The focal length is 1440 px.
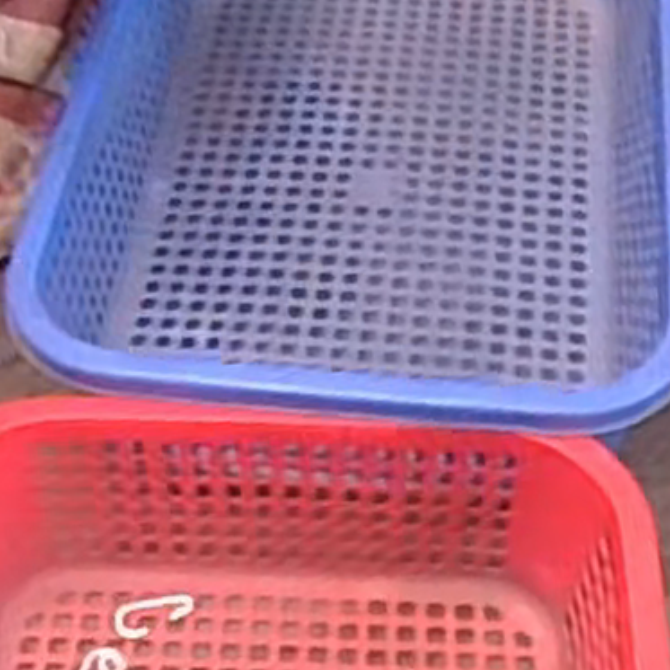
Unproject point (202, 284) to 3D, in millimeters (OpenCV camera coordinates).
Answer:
(-71, -27, 769)

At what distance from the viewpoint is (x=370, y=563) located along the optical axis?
671 millimetres

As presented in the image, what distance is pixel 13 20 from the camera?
78.1 centimetres

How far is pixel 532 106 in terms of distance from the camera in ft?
2.854

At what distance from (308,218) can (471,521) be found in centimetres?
24.1

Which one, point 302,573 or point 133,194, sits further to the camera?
point 133,194

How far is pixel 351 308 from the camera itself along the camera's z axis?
29.95 inches

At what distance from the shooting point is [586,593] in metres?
0.607

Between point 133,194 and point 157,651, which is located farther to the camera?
point 133,194

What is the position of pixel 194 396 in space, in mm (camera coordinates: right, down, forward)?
(-61, 26, 619)

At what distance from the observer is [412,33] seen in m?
0.922

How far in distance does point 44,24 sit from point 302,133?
0.529 feet

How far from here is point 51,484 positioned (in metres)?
0.652

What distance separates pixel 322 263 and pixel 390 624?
0.717 ft

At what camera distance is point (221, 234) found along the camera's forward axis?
0.795 meters

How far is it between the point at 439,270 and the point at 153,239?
156 mm

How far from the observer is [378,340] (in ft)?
2.445

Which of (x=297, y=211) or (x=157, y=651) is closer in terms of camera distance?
(x=157, y=651)

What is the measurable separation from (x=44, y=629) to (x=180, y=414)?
0.403 ft

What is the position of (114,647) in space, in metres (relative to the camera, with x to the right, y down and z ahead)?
(-0.100, 0.141, 0.637)

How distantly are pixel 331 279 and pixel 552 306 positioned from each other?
0.384 feet
